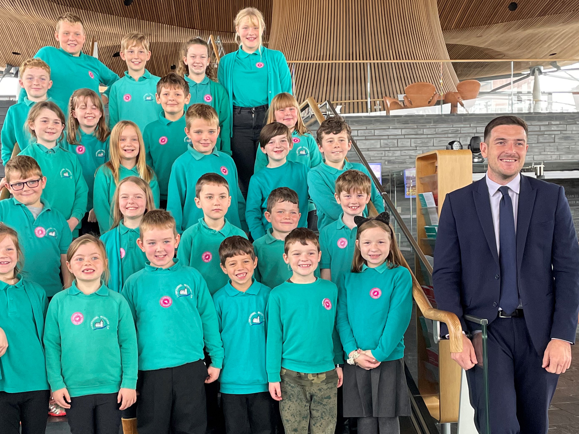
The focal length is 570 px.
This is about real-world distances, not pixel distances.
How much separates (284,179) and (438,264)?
165cm

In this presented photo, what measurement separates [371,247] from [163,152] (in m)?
1.91

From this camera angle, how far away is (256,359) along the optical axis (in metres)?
2.88

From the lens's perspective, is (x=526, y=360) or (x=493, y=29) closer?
(x=526, y=360)

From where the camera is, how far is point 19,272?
9.37 feet

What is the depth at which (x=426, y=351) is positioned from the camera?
9.92 ft

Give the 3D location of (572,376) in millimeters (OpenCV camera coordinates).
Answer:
(2435, 1378, 4949)

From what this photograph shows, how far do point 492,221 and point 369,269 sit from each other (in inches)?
30.8

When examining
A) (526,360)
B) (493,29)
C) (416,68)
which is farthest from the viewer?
(493,29)

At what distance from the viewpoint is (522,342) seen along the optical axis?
2318 millimetres

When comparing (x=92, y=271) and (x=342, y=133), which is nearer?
(x=92, y=271)

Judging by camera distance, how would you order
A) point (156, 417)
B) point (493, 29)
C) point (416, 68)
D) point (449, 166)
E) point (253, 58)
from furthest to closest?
1. point (493, 29)
2. point (416, 68)
3. point (253, 58)
4. point (449, 166)
5. point (156, 417)

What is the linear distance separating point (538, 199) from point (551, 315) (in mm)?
473

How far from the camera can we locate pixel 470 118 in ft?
28.3

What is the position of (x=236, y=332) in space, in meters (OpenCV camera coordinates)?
(-0.27, 0.59, 2.90)

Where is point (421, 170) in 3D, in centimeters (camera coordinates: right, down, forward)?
(80, -28, 349)

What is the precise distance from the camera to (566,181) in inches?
346

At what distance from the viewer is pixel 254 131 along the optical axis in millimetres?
4578

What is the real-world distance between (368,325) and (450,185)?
942mm

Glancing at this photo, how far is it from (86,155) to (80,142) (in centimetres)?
10

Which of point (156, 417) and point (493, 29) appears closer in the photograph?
point (156, 417)

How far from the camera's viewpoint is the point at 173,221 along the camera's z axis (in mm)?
2906

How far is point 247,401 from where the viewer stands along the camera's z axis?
9.49ft
